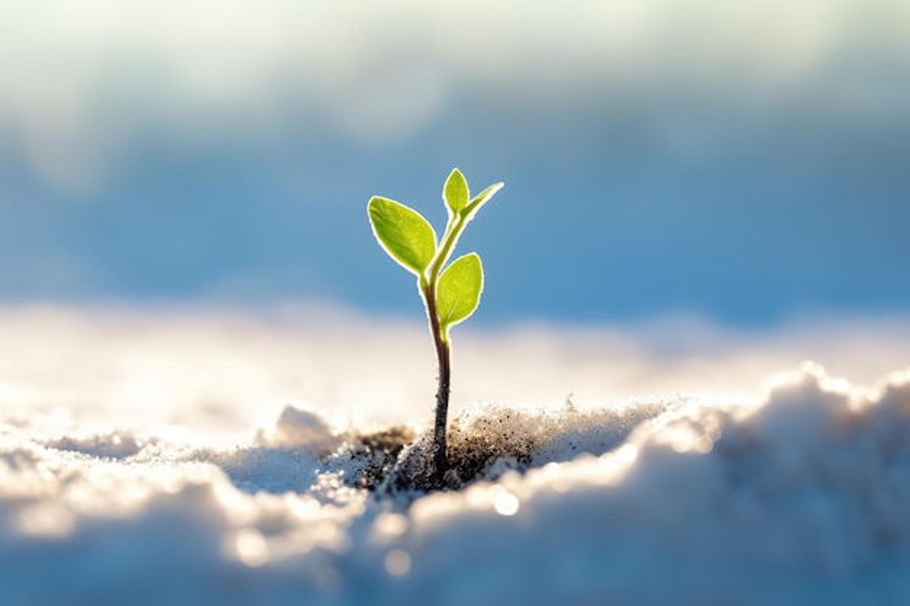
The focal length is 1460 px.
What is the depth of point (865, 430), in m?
0.237
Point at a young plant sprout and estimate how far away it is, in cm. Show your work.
Position in the image: (436, 276)
Endpoints: (442, 480), (448, 178)
Span in pixels = sqrt((448 - 442)^2 + (480 - 178)^2) = 302 px
Actual span: about 6.2 cm
Distance from the camera = focal length * actual span / span in pixels = 1460 * 6.2 / 302 = 30.0 cm
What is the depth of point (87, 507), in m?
0.223
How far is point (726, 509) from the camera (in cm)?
22.5
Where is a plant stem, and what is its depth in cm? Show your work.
Position in the image: (442, 384)
Endpoints: (432, 282), (442, 483)
Span in pixels = sqrt((442 - 432)^2 + (483 - 282)^2) = 201 px
Actual span: about 4.1 cm
Distance from the camera = focal length * actual span / span in pixels = 1460 * 4.1 / 201 = 29.8 cm
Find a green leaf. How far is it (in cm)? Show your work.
Position in the image: (460, 289)
Endpoints: (444, 330), (474, 253)
Span in pixels = sqrt((474 - 444)^2 + (330 - 253)^2) = 83 px
Actual span: about 1.7 cm
Distance from the camera = focal length * actual span / span in pixels = 1460 * 1.7 / 83 = 29.9 cm
